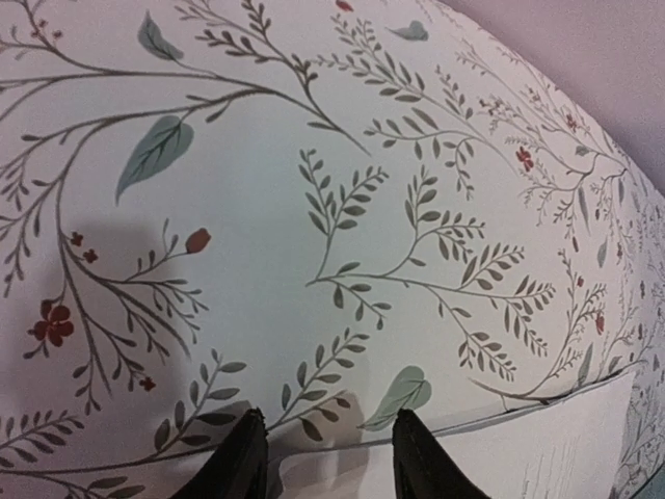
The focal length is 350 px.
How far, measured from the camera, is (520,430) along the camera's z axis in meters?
0.14

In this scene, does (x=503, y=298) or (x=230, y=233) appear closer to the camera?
(x=230, y=233)

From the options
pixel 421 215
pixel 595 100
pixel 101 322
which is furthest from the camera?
pixel 595 100

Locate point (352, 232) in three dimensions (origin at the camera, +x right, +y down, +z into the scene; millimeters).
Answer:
(8, -4, 122)

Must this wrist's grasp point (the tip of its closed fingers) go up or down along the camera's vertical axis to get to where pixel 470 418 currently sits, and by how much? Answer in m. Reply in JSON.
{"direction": "down", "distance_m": 0.021}

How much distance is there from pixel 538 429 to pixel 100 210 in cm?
21.6

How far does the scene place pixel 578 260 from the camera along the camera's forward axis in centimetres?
18.4

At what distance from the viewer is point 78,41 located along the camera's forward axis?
90 millimetres

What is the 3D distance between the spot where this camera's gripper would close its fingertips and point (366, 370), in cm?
2.7

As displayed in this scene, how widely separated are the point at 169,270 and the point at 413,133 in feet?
0.35

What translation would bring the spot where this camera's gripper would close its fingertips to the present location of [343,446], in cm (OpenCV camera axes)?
(0.4, 1.6, 1.5)

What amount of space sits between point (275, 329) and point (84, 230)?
0.215 feet

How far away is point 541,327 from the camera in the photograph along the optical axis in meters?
0.16

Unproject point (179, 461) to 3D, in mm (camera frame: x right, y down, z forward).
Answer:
(-45, 65, 86)

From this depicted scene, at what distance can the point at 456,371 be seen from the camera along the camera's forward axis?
0.13m

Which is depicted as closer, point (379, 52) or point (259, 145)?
point (259, 145)

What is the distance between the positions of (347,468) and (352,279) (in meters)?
0.07

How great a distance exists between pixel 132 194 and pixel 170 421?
68 millimetres

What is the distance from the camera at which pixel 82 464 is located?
0.07 meters

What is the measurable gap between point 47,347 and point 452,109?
186mm

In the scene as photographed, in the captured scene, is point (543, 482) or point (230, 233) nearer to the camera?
point (230, 233)

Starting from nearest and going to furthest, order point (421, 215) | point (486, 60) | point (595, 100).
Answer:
point (421, 215), point (486, 60), point (595, 100)

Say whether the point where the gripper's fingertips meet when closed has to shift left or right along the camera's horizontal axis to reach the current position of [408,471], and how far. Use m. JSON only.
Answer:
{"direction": "right", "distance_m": 0.020}

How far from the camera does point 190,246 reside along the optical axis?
9.9 centimetres

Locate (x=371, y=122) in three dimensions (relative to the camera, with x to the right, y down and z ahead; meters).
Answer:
(0.017, -0.048, 0.133)

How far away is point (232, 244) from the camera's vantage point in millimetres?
104

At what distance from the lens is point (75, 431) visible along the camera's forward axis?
2.94 inches
